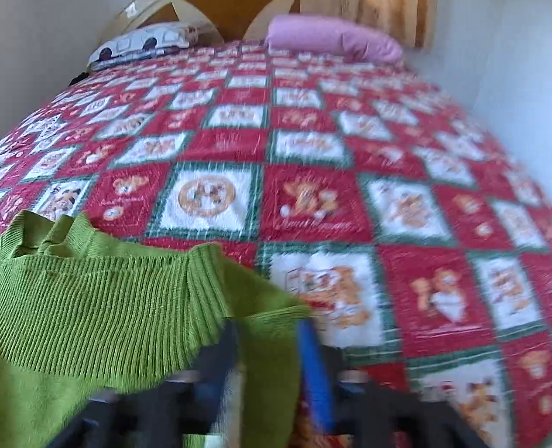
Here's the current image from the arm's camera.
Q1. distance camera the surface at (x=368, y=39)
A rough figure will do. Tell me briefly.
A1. Close to 0.81 m.

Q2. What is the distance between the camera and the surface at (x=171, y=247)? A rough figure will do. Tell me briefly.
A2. 0.19 m or so.

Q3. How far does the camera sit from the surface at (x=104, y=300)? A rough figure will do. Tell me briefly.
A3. Looks like 0.14 m.

